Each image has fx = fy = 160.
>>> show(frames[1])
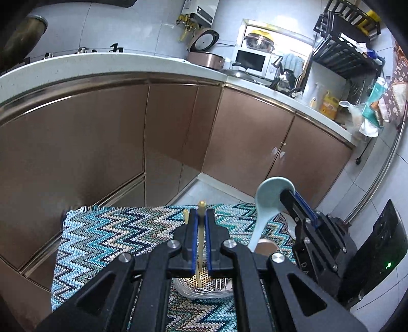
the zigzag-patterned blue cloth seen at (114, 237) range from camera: 10.8 inches
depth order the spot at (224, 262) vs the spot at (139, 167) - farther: the spot at (139, 167)
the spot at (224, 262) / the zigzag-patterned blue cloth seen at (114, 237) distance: 11.7 inches
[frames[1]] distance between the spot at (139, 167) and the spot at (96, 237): 11.5 inches
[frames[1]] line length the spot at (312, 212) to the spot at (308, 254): 2.3 inches
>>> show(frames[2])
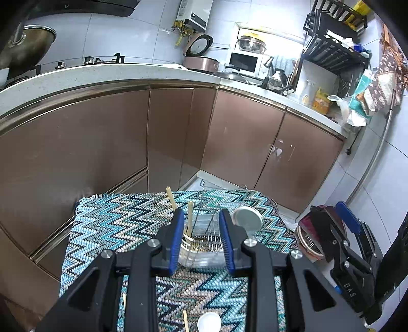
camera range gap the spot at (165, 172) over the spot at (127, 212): 16.3 inches
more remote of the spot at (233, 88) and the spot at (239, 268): the spot at (233, 88)
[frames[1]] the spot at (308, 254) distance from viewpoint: 3.7 inches
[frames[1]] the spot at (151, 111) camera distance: 16.9 inches
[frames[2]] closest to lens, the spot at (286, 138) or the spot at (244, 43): the spot at (286, 138)
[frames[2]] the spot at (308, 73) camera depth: 37.3 inches
